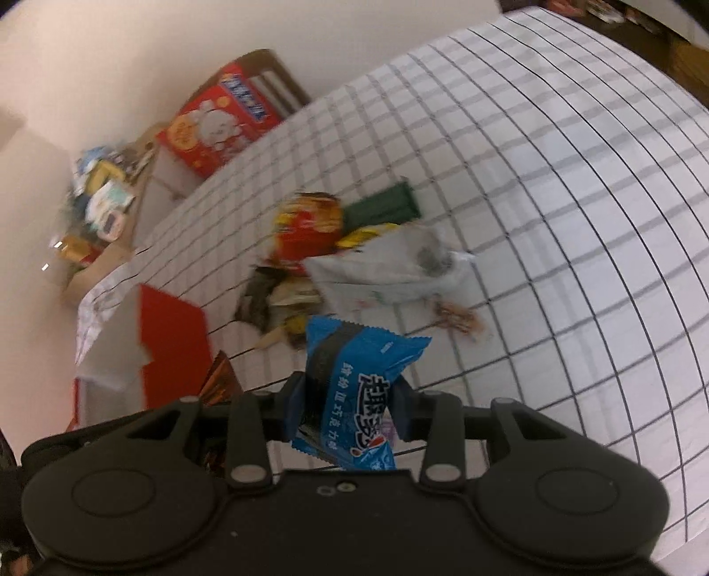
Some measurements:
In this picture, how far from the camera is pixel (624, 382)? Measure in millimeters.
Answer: Its depth is about 169 millimeters.
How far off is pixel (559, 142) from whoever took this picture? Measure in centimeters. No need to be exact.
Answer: The depth is 25 centimeters.
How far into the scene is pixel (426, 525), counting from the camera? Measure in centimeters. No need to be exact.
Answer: Estimated at 4 centimeters.
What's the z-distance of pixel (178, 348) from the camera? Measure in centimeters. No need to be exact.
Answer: Looks like 34 centimeters.
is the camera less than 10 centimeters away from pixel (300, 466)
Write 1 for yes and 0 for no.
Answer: 0
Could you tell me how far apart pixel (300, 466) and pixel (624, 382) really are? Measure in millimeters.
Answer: I'd say 283 millimeters.
